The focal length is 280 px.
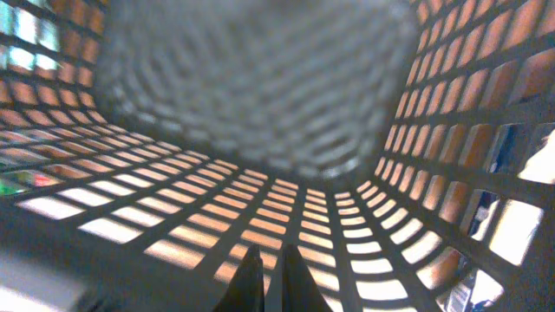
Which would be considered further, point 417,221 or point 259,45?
point 259,45

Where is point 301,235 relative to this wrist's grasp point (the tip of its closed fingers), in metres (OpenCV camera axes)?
(0.019, 0.023, 0.109)

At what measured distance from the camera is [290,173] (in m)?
0.335

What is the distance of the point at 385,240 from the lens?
0.202m

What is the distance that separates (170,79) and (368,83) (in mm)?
235

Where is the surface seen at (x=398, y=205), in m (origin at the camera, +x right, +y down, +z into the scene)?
(0.098, 0.040, 0.223)

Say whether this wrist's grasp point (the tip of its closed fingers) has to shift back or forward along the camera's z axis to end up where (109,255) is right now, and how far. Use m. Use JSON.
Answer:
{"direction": "forward", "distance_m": 0.037}

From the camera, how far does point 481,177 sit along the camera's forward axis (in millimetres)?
149

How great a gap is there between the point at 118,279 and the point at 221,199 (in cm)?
11.4

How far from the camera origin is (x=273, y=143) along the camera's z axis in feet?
1.098

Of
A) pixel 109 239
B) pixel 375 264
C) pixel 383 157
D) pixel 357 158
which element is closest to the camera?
pixel 109 239

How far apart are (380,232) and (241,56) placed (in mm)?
243

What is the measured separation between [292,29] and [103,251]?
286mm

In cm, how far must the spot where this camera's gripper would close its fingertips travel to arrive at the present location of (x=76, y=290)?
8.4

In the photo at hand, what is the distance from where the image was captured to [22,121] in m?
0.250

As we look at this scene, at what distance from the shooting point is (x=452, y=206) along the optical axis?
166 mm

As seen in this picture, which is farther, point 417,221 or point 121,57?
point 121,57

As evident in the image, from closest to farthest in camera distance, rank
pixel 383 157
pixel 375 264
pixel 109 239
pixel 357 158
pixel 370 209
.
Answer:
pixel 109 239
pixel 375 264
pixel 370 209
pixel 383 157
pixel 357 158

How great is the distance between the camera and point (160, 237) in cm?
15.8

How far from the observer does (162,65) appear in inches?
13.58

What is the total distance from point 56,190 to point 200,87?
0.204 m

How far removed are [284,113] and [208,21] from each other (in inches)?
5.59

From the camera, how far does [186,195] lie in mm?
220

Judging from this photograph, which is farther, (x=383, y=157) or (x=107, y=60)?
(x=107, y=60)

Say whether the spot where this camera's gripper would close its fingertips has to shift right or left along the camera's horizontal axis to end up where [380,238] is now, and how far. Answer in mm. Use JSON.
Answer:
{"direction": "right", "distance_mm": 78}

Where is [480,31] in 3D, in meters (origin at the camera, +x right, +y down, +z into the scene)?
(0.135, -0.081, 0.182)

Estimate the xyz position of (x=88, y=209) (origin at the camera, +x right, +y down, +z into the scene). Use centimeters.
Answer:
(-10.8, 3.1, 16.2)
